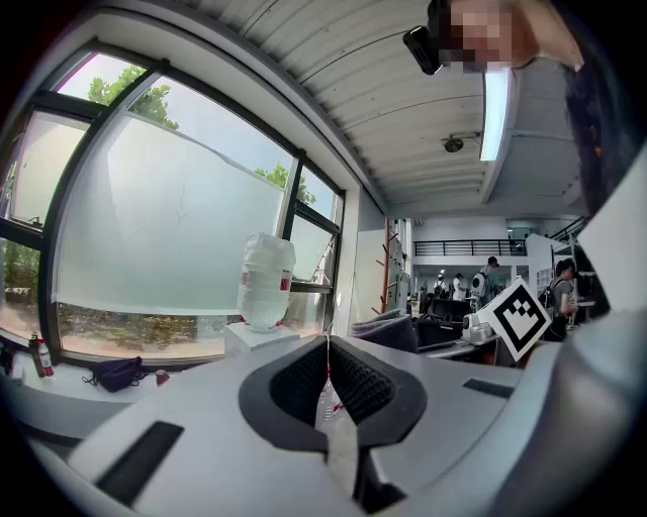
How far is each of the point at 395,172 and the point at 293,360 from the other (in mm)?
2656

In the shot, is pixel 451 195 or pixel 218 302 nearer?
pixel 218 302

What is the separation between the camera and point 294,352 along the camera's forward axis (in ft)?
0.267

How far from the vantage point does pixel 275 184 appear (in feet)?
4.531

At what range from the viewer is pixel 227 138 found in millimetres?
968

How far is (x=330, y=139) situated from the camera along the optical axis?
1.464 m

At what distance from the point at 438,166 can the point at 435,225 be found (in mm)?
3710

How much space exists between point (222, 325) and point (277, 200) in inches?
48.55

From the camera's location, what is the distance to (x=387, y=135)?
1.460 meters

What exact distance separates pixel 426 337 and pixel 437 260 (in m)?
4.415

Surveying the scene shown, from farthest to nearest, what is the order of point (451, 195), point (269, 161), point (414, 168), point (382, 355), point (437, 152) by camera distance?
point (451, 195) > point (414, 168) > point (437, 152) > point (269, 161) > point (382, 355)

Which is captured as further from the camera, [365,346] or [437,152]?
[437,152]

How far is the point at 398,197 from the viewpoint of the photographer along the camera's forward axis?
263.6 centimetres

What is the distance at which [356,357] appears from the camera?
0.078 m

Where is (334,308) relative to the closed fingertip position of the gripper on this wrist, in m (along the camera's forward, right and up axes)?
(1.860, 0.108, -0.590)

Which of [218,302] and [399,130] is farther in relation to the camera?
[399,130]

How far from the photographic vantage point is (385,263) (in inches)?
46.05

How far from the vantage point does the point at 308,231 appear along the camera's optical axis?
1.769m

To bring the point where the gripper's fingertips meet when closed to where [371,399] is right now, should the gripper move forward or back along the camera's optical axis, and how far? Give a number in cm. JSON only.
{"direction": "back", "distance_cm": 5.0}

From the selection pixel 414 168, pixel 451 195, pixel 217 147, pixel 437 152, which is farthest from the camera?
pixel 451 195

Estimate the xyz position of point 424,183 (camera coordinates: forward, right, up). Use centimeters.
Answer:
(210.6, 162.1, 126.6)

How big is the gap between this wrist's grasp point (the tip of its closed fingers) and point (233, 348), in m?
0.790

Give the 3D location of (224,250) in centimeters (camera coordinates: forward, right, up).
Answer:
(104.8, -76.7, 7.0)

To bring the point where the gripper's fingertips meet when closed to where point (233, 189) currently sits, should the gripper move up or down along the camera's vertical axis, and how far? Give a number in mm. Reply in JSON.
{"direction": "up", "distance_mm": 630}

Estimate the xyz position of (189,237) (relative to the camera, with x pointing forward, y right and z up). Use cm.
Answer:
(84.6, -93.4, 15.4)

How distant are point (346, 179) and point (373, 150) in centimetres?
53.8

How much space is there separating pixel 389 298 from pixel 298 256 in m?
1.176
